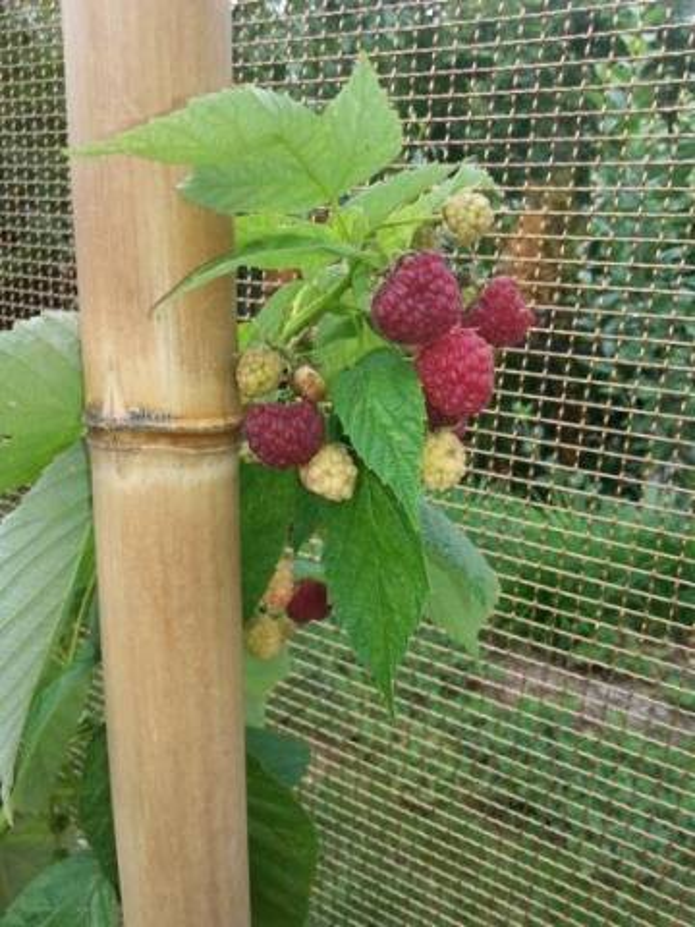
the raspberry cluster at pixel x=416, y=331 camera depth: 0.371 m
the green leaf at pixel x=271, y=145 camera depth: 0.358 m
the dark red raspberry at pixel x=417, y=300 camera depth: 0.365 m
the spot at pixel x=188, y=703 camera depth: 0.400 m
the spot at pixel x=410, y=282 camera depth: 0.366 m
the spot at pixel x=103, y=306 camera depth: 0.377 m
